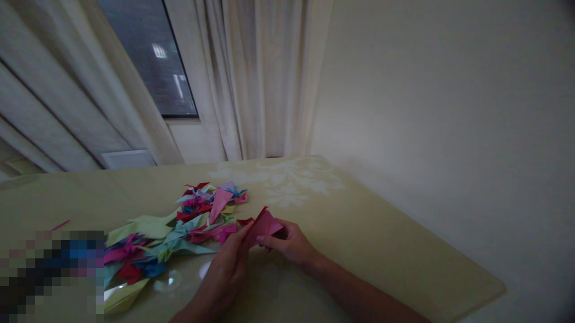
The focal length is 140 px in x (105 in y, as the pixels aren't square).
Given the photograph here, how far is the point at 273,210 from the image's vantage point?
17.63 inches

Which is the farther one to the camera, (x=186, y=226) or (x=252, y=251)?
(x=186, y=226)

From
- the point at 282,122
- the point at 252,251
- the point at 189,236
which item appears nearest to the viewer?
the point at 252,251

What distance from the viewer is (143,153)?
109.9 centimetres

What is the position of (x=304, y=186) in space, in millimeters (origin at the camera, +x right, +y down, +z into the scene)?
(88, 162, 584)

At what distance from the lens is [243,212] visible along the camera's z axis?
442 millimetres

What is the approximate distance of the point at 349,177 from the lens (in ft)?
2.186

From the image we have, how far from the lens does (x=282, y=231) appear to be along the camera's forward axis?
0.303 meters

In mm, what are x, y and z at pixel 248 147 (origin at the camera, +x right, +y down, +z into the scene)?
(-344, -121, 1370)

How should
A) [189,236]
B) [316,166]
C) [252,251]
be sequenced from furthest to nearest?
[316,166], [189,236], [252,251]

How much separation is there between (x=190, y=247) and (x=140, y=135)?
1175 millimetres

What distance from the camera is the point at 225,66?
36.64 inches

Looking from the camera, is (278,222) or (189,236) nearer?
(278,222)

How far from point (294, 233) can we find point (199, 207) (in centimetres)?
31.8

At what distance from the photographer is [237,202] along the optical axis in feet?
1.532

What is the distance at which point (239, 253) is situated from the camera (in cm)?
26.5

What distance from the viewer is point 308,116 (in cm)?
145.7

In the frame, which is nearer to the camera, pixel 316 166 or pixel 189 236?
pixel 189 236

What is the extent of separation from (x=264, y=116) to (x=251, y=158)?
0.553m

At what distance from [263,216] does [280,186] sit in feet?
0.936

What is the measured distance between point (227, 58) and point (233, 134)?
0.666 meters

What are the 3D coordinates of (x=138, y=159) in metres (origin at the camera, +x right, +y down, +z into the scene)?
(-1.173, 0.030, 1.123)

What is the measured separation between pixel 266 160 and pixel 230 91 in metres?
0.761
